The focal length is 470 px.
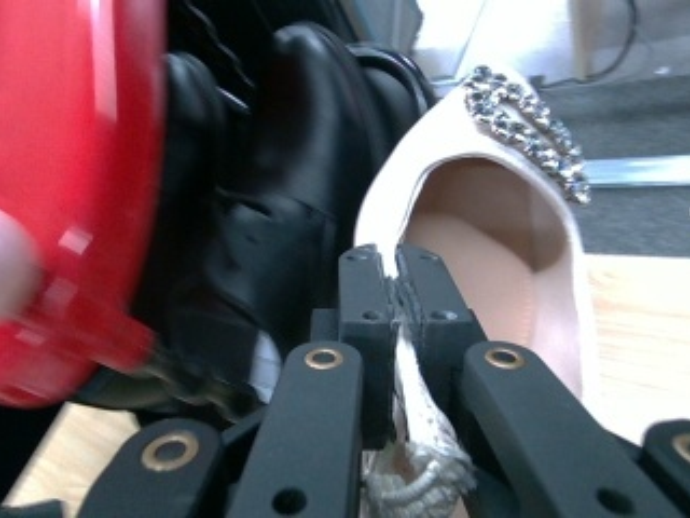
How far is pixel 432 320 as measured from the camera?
82 millimetres

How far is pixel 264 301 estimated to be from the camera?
0.236 meters

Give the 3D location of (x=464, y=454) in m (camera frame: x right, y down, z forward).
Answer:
(0.019, 0.031, 0.074)

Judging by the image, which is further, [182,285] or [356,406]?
[182,285]

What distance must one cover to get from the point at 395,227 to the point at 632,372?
0.984 feet

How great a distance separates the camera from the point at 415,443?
2.96 inches

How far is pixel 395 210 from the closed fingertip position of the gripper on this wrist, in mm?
33

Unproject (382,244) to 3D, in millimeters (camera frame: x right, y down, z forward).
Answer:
(11, -4, 131)

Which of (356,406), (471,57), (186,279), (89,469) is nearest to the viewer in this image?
(356,406)

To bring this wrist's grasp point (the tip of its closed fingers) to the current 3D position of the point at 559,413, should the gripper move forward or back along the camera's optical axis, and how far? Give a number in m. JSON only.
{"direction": "back", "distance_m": 0.051}

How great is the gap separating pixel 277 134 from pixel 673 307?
318 mm

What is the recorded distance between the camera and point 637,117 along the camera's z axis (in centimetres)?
125.3

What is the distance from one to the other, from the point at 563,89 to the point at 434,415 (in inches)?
63.14

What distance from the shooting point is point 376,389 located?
82 millimetres

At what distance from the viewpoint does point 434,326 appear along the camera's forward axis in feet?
0.268

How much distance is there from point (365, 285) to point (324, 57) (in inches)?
9.07

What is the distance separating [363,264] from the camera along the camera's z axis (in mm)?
108

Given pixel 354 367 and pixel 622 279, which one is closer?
pixel 354 367

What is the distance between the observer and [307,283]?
251mm

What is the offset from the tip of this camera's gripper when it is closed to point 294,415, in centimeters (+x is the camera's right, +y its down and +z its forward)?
(-1.6, 1.2, -5.1)

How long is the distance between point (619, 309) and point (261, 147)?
30.1 centimetres

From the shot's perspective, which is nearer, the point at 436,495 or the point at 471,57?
the point at 436,495

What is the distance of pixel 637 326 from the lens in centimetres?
35.5

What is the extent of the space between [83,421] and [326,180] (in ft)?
1.694

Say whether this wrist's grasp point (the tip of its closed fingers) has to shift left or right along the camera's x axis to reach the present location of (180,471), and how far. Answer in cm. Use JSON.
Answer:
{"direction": "left", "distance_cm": 2.8}

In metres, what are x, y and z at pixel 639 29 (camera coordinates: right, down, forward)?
(0.908, -0.709, 1.429)

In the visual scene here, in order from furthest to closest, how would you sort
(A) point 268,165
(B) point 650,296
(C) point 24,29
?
(B) point 650,296
(A) point 268,165
(C) point 24,29
